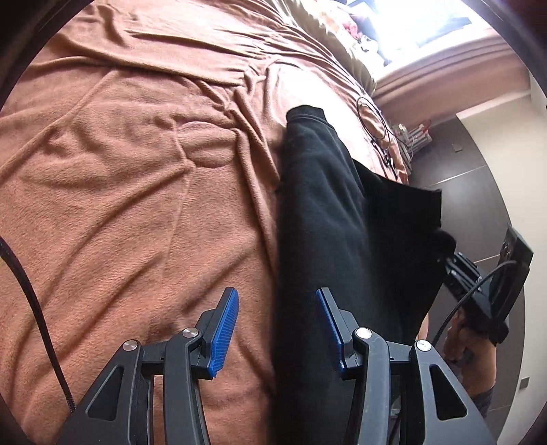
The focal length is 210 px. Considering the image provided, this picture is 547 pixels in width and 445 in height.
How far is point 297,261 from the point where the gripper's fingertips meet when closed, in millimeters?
28

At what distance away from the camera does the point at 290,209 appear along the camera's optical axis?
16.3 centimetres

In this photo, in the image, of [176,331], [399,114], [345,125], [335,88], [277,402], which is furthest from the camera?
[399,114]

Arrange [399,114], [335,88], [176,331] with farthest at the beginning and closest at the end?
[399,114]
[335,88]
[176,331]

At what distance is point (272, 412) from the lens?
0.118 meters

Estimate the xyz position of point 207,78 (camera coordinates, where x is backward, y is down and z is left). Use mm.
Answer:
(-159, -160, 68)

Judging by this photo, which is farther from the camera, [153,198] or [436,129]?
[436,129]

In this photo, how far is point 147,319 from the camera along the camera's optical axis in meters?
0.087

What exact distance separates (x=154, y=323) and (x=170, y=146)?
113mm

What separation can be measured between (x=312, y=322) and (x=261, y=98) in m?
0.249

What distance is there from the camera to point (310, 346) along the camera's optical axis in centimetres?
11.9

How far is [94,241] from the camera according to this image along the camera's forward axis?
0.079 metres

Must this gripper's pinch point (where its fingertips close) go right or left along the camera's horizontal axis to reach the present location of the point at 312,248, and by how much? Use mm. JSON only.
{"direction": "right", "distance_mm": 27}

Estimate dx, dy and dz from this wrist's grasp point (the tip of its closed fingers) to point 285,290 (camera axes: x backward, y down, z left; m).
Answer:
(-0.013, 0.003, -0.008)

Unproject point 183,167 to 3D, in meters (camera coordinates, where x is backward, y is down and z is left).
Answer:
(-0.127, -0.047, 0.061)

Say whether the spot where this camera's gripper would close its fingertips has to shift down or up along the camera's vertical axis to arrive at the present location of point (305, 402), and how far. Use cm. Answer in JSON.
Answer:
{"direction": "down", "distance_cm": 6.9}

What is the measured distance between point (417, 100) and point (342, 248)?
192.0cm

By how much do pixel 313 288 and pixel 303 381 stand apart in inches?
2.48

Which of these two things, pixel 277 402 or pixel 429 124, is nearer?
pixel 277 402

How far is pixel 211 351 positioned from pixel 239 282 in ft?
0.234

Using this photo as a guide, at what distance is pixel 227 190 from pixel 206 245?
0.153 feet

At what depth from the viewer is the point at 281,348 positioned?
0.429 ft

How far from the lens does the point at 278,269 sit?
0.158m

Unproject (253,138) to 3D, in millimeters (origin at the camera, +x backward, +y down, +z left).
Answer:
(-174, -89, 19)

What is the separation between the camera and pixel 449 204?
1193mm

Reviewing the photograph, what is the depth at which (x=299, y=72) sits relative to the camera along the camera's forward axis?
0.360 meters

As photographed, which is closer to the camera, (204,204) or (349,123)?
(204,204)
